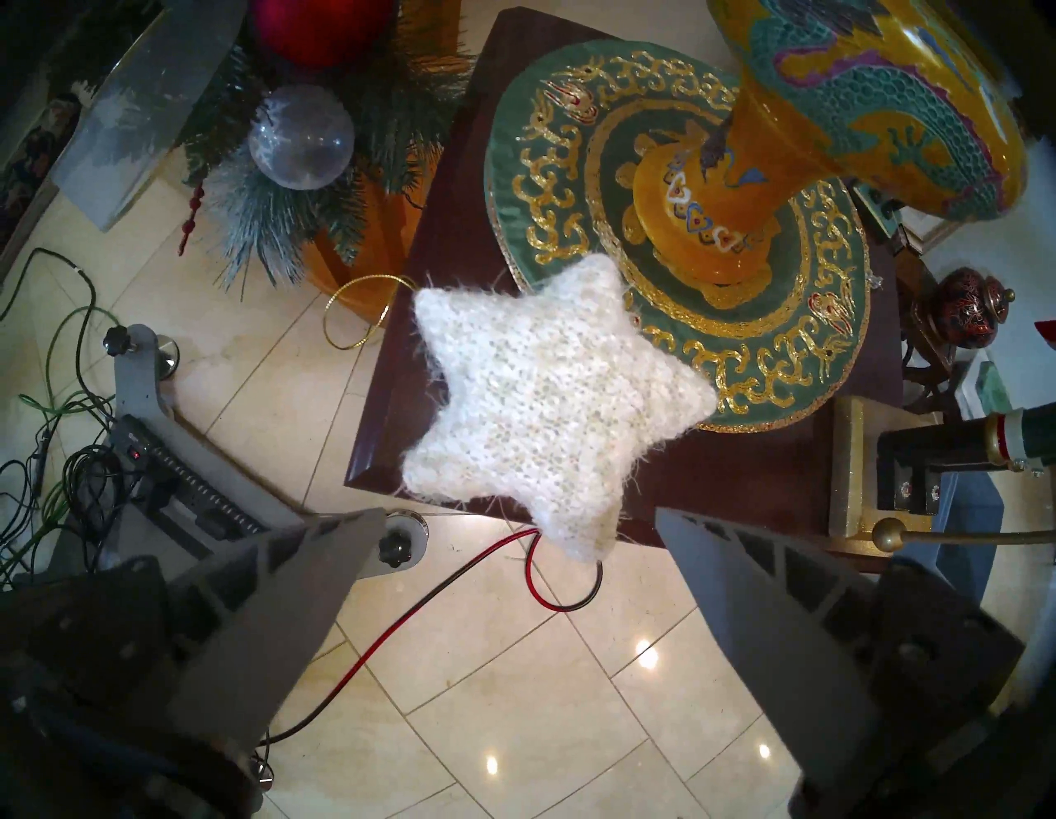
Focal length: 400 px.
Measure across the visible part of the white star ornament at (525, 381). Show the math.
Actual size ≈ 10.8 cm
Edges: (421, 342), (674, 439)
Size in pixels = √((674 - 421)² + (439 - 342)²) = 271 px
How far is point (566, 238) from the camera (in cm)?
19.3
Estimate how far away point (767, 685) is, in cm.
6.3
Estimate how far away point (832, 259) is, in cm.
23.0
